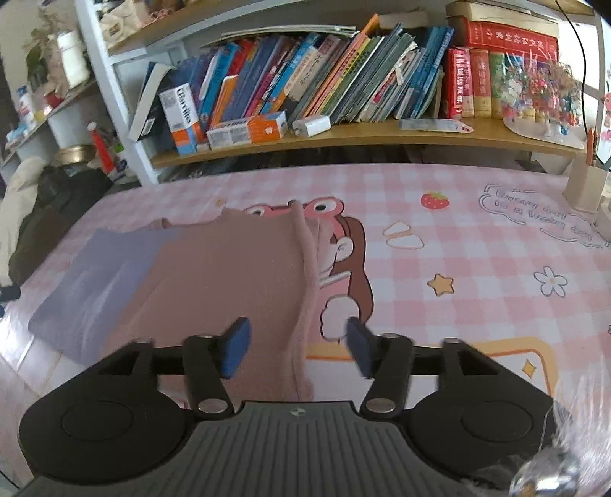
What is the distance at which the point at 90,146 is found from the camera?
0.64 meters

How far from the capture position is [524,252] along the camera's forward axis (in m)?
0.23

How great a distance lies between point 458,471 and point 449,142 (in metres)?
0.47

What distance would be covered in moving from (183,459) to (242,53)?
1.861 ft

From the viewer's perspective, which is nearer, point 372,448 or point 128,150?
point 372,448

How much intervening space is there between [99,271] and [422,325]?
41.9cm

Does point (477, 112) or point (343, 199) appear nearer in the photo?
point (343, 199)

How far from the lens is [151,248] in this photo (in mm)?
355

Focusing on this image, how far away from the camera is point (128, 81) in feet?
1.57

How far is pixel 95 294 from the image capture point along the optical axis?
310 mm

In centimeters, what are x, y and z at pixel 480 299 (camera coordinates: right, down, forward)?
(16.0, 3.8, 21.0)

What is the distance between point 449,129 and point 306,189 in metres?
0.26

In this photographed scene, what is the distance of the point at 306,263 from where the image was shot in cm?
27.2

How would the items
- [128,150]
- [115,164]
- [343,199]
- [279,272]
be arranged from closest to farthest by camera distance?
[279,272] → [343,199] → [128,150] → [115,164]

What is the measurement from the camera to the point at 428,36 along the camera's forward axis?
340 mm

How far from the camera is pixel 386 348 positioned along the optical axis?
85 millimetres

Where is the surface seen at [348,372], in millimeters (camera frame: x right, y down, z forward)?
(38, 85, 193)

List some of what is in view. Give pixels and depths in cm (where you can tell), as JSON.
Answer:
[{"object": "pink checked table cover", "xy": [477, 268], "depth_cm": 23.4}, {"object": "beige holder", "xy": [584, 187]}]
